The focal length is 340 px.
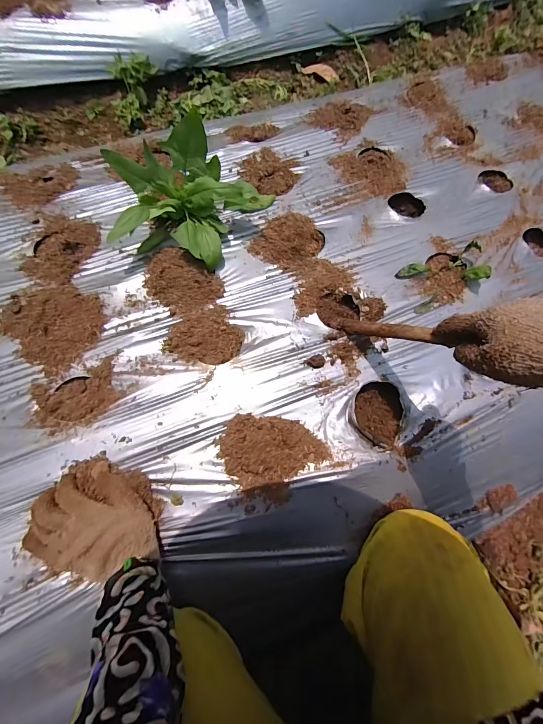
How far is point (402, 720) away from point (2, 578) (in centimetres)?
47.6

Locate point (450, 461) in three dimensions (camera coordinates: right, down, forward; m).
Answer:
(0.277, 0.152, 0.515)

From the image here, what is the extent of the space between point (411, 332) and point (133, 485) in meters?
0.41

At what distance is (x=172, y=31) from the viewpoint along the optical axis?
100.0 centimetres

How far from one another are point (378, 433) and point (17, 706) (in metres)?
0.56

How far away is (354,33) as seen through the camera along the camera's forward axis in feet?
3.62

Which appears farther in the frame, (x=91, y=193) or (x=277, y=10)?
(x=277, y=10)

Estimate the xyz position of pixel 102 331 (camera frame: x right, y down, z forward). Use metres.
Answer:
(-0.265, -0.049, 0.543)

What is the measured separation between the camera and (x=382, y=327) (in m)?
0.47

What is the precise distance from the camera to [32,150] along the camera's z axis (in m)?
0.99

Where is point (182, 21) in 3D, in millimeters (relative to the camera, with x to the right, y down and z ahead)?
(-265, -1029, 998)

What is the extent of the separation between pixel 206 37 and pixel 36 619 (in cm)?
144.0

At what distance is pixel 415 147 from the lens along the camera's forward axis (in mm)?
714

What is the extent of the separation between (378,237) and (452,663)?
24.04 inches

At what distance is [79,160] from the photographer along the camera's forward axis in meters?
0.72

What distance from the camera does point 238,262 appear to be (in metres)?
0.60

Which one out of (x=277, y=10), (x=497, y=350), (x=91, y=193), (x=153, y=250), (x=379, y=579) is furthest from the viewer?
(x=277, y=10)

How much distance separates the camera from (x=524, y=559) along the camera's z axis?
0.65 metres

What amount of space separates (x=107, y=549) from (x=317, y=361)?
0.36 metres

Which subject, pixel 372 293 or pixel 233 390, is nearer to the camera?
pixel 233 390

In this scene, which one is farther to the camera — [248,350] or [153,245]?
[153,245]

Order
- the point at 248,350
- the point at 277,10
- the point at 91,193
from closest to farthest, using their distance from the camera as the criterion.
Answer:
the point at 248,350
the point at 91,193
the point at 277,10

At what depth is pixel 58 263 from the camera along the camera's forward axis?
58.5 cm
